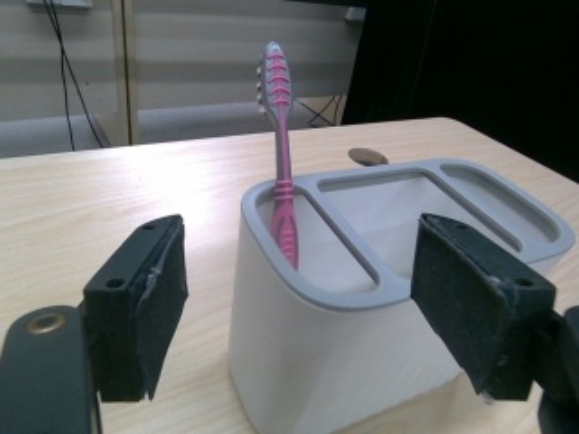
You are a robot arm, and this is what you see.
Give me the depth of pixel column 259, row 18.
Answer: Around 145.0 cm.
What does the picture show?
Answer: A robot gripper's dark fingers are in front of a white and grey holder with a pink and grey toothbrush in it, on a light table.
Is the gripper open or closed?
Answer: It's open.
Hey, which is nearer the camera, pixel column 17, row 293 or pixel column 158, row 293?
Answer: Should be pixel column 158, row 293.
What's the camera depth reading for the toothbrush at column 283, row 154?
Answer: Somewhere near 18.0 cm.
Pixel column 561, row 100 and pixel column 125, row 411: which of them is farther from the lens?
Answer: Looks like pixel column 561, row 100.
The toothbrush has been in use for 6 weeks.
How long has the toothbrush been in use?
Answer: It has been in use for 6 weeks.
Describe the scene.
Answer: A white holder with a grey rim stands on a light wood-look table, with a pink and grey toothbrush in one of its compartments. Two dark gripper fingers reach in from the left and right. Behind the table are pale panels, some dark cables and a large black area.
